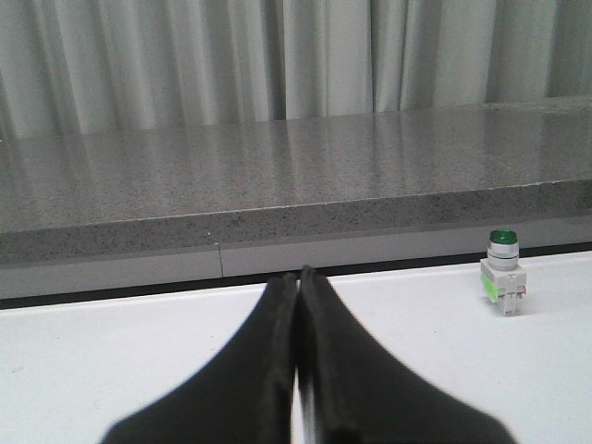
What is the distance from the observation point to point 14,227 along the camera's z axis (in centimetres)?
50.9

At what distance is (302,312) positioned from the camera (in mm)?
106

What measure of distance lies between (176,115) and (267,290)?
1080mm

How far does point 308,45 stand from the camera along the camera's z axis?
1077mm

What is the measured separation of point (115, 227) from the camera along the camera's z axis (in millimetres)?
505

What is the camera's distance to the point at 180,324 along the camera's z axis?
0.48 m

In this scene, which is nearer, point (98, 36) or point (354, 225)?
point (354, 225)

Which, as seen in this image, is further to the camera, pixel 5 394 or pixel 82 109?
pixel 82 109

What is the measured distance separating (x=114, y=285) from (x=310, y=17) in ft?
2.56

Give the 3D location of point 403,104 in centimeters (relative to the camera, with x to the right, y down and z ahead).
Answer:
(26.4, -23.8, 112.3)

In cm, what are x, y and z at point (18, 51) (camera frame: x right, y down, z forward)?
(-62.6, -33.7, 102.7)

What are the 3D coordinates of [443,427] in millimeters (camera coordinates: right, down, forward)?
(19, 29, 58)

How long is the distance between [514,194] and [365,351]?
19.77 inches

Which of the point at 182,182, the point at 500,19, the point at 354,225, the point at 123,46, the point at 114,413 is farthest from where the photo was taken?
the point at 500,19

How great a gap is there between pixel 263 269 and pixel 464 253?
24.6cm

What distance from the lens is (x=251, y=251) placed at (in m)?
0.53

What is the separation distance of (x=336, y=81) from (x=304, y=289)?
1033 mm

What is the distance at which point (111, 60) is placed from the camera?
1068 mm

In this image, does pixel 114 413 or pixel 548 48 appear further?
pixel 548 48

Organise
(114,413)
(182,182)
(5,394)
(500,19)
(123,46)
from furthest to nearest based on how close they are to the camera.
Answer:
(500,19) → (123,46) → (182,182) → (5,394) → (114,413)

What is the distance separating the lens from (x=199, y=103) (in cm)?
110.7

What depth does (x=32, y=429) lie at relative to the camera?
35.3cm

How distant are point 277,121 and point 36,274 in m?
0.69
